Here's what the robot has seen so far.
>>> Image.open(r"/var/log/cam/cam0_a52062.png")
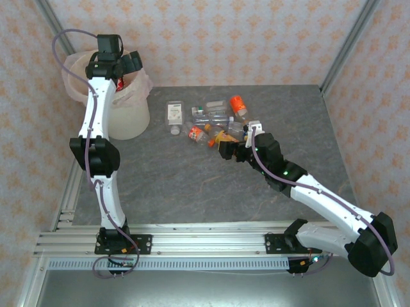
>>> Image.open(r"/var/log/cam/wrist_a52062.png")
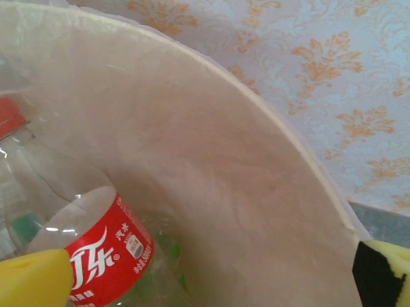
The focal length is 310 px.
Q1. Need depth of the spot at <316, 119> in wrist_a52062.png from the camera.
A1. ~31.7 cm.

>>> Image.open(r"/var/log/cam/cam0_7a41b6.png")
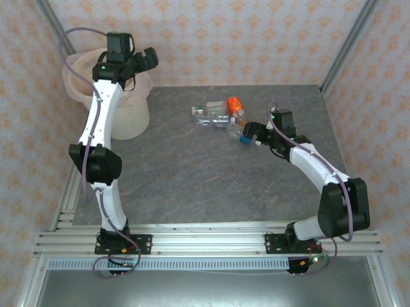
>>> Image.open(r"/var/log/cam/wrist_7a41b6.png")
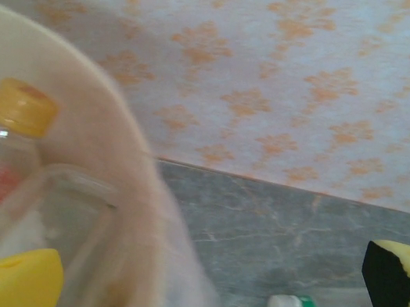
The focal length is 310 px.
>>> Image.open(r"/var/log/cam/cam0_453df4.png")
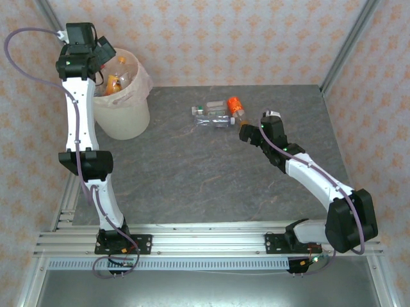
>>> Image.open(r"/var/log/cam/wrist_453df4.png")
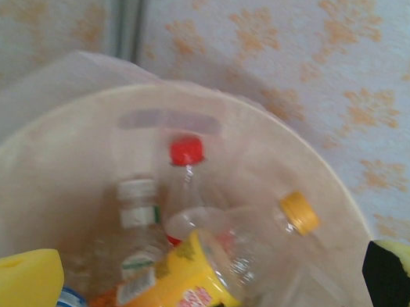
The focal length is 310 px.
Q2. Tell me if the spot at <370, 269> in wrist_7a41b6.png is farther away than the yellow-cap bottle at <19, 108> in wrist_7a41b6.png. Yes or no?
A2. No.

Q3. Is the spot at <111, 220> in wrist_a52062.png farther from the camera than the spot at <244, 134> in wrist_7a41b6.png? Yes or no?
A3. No.

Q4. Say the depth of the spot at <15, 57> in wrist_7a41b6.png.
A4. ~17.6 cm.

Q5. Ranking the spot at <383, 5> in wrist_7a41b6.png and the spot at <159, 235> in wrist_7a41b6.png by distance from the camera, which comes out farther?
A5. The spot at <383, 5> in wrist_7a41b6.png.

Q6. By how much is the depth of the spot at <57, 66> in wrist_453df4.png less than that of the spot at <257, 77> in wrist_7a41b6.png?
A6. 13.6 cm.

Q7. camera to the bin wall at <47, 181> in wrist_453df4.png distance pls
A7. ~22.6 cm.

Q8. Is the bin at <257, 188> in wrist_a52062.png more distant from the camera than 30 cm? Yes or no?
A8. No.

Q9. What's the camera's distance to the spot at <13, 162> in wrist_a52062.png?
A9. ~16.4 cm.

